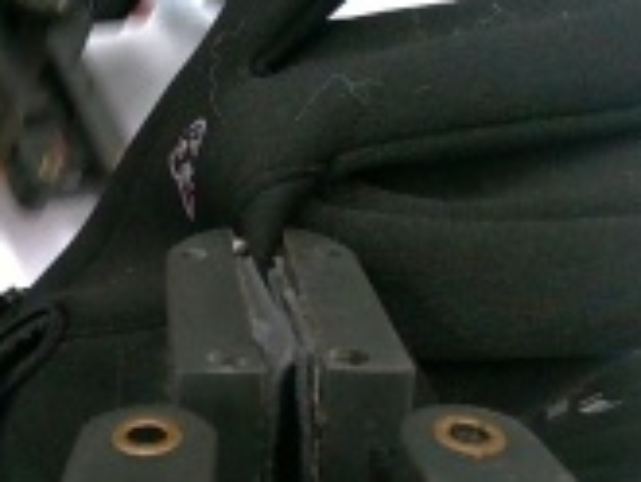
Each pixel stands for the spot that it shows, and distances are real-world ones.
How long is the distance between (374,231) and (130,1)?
7.61 inches

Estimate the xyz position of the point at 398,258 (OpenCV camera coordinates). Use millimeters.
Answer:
(10, 2, 122)

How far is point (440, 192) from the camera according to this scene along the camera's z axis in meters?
0.128

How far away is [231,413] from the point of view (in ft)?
0.262

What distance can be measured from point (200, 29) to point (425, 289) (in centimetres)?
25.1

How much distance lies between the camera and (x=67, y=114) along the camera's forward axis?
0.794 feet

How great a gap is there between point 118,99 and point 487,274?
240mm

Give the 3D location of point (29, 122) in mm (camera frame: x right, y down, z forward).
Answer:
(-83, -34, 231)

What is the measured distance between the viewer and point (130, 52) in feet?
1.130

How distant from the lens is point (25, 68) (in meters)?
0.235

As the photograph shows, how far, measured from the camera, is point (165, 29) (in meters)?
0.349

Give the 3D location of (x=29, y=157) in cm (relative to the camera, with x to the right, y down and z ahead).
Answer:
(-8.3, -2.4, 23.0)

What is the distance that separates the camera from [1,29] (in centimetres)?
23.4

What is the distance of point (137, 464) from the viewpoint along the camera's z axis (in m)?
0.067

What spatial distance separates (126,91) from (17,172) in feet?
0.342

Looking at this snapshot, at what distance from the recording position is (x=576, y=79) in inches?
4.71
